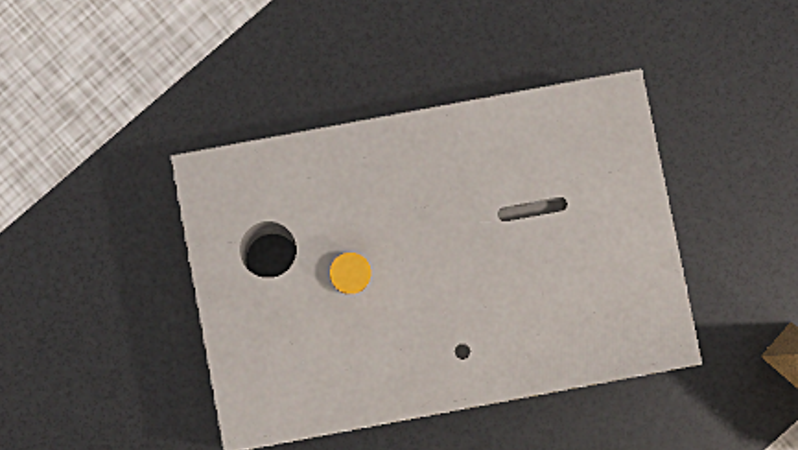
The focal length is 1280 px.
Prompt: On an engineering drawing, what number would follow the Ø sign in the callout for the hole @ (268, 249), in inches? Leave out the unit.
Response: 0.9

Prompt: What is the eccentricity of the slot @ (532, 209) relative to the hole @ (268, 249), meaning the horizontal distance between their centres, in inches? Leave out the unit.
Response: 4.4

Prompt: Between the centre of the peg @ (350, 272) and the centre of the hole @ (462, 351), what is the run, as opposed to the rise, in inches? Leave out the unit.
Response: 2.2

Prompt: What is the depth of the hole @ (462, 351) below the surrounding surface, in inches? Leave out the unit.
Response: 0.3

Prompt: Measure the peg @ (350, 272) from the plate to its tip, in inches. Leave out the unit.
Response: 0.3

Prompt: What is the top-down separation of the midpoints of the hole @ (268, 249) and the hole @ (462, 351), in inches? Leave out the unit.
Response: 3.6

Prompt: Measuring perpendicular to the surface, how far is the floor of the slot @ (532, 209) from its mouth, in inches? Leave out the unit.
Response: 0.3

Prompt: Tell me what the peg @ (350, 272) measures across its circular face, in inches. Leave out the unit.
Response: 0.7

